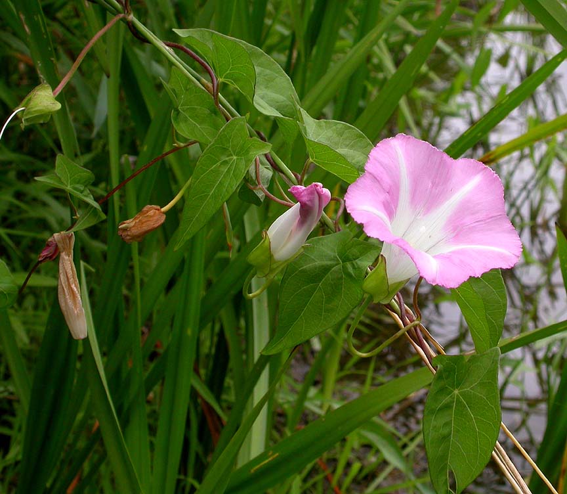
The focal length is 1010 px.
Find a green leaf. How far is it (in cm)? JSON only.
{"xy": [218, 175], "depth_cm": 33.0}
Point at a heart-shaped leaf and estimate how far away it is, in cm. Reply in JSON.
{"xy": [321, 288], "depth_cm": 32.5}
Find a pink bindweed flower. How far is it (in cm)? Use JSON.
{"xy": [432, 213], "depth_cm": 33.1}
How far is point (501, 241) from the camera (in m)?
0.32
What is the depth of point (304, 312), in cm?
32.4
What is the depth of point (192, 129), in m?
0.37
